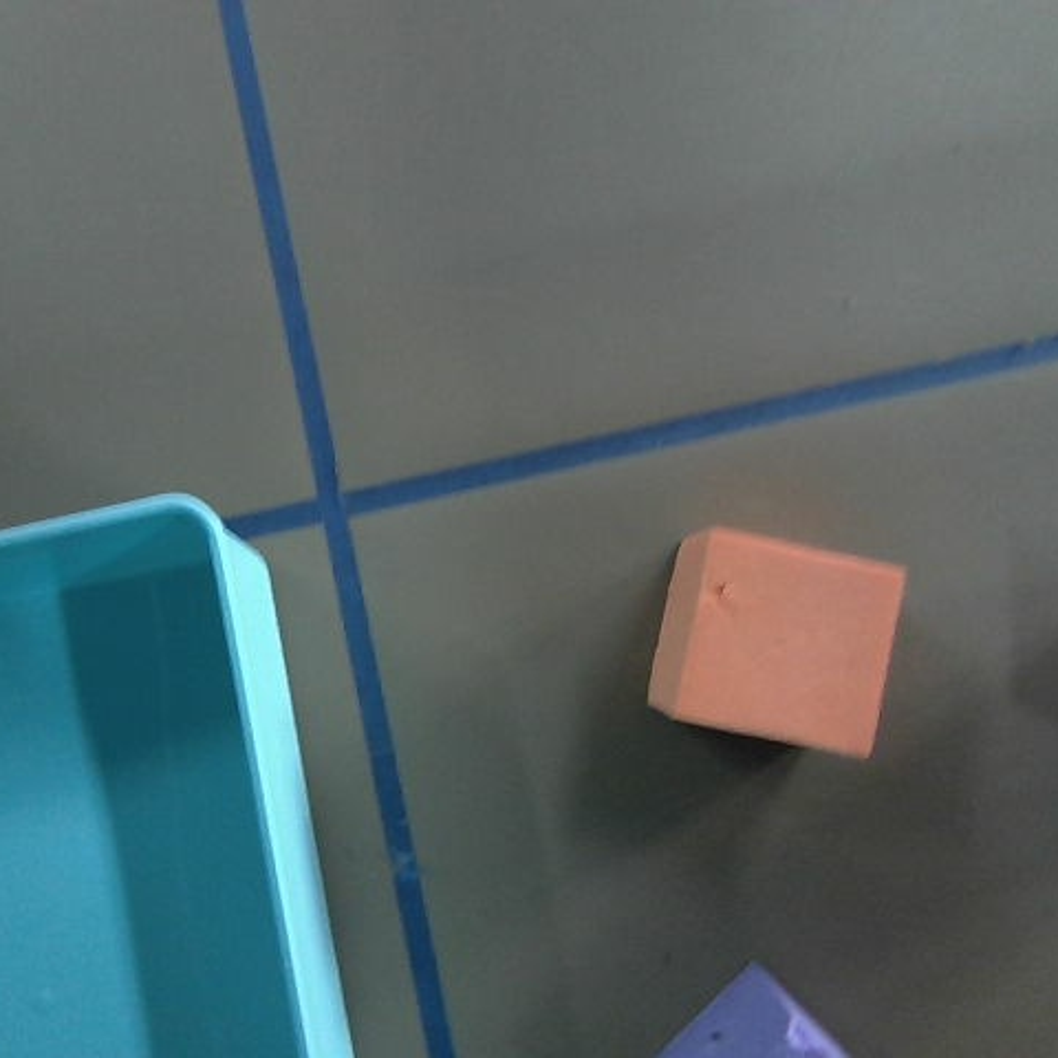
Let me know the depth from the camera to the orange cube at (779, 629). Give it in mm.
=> That's 327 millimetres.
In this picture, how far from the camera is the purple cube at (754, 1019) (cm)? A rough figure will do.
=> I'd estimate 35 centimetres.
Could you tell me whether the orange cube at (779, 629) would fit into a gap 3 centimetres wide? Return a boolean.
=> False
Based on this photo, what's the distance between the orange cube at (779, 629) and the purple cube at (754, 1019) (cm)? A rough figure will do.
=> About 14 centimetres apart.
